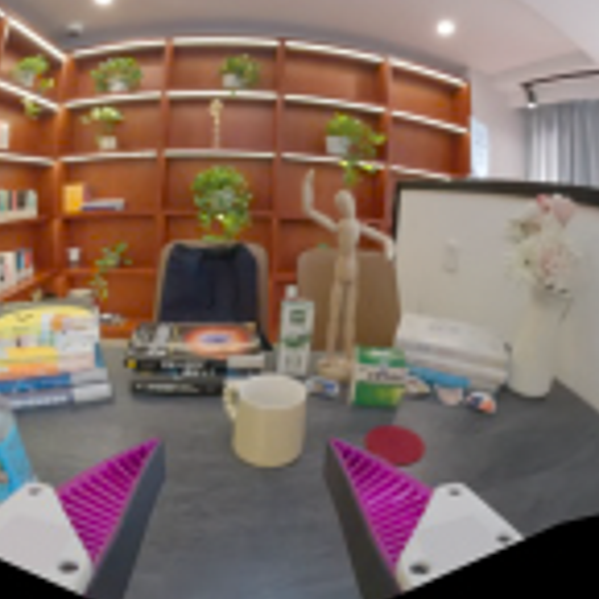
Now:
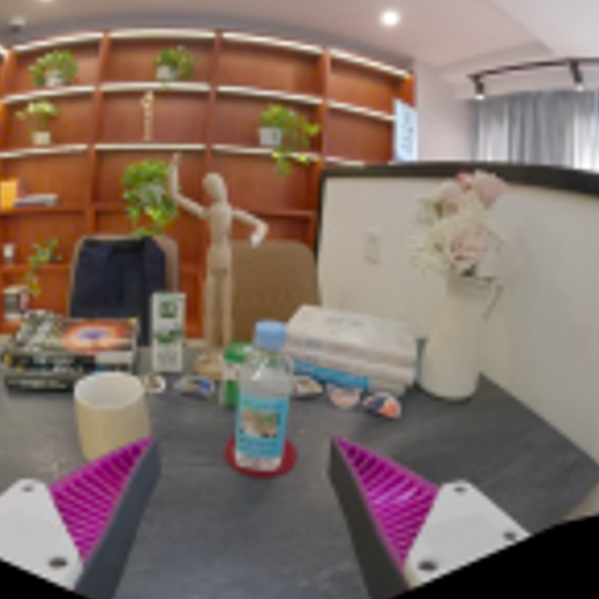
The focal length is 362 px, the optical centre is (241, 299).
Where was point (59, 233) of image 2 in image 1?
[128, 237]
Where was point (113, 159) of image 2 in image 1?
[182, 165]
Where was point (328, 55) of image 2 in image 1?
[388, 64]
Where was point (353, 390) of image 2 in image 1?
[455, 389]
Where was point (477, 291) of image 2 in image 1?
[555, 302]
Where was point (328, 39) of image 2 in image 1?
[387, 48]
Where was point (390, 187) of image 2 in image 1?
[468, 201]
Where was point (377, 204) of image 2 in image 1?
[456, 217]
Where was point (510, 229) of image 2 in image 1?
[577, 245]
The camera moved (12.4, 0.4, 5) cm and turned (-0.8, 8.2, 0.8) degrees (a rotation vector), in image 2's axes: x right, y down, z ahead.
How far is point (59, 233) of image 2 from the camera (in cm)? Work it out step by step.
In image 1: (128, 237)
Lens distortion: too large to triangulate
Depth ≈ 244.6 cm
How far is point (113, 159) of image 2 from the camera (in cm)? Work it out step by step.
In image 1: (182, 165)
Lens distortion: too large to triangulate
Depth ≈ 234.8 cm
